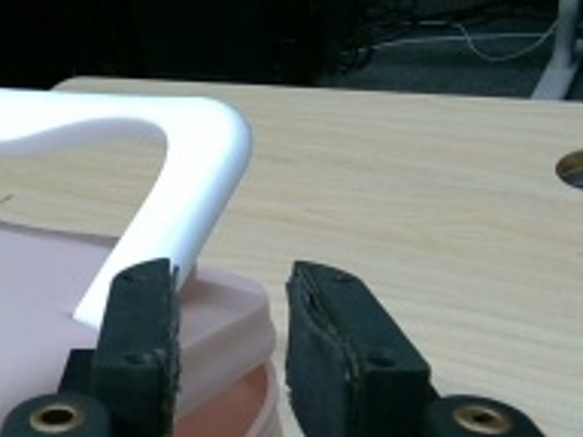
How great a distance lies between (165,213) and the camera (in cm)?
13.9

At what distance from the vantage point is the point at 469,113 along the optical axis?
54.9 cm

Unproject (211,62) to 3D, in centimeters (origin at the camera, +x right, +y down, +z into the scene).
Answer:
(-21.9, -41.4, 178.1)

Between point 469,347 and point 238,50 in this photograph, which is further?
point 238,50

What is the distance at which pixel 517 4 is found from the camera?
2118mm

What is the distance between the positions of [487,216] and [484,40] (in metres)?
1.669

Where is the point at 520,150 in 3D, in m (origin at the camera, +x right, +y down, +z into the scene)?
(0.157, -0.046, 0.502)

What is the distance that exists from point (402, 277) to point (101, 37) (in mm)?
1455

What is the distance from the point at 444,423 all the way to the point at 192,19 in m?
1.749

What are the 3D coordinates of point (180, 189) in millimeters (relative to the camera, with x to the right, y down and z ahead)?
(-24, -6, 144)

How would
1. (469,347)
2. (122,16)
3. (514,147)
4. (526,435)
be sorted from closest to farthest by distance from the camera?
(526,435), (469,347), (514,147), (122,16)

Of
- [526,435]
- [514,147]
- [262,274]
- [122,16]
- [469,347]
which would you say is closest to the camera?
[526,435]

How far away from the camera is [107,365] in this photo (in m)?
0.068

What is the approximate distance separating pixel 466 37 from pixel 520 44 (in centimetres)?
15.2

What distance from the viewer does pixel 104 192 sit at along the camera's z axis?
539 mm

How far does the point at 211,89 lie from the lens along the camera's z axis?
66.1cm

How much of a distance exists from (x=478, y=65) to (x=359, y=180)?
4.977 feet

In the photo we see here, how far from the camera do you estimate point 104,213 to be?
0.514m

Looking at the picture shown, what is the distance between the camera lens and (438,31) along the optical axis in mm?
2094

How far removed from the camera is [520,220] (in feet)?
1.452

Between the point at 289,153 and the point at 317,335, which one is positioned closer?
the point at 317,335

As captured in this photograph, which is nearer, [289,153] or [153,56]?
[289,153]

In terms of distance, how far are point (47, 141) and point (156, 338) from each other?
12.7 centimetres
